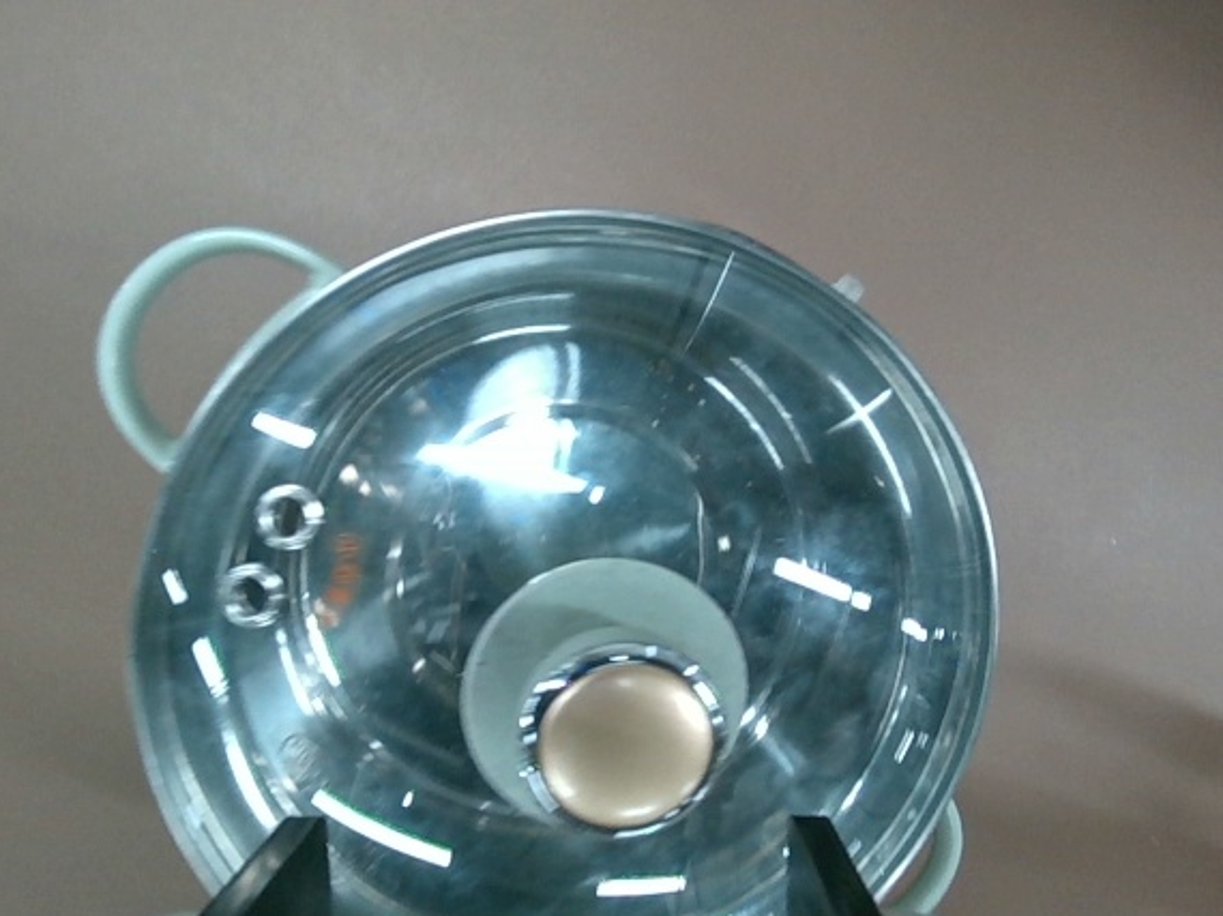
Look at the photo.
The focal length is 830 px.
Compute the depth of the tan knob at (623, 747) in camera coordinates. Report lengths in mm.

The tan knob at (623, 747) sits about 172 millimetres away.

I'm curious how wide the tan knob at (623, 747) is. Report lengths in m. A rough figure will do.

Looks like 0.04 metres.

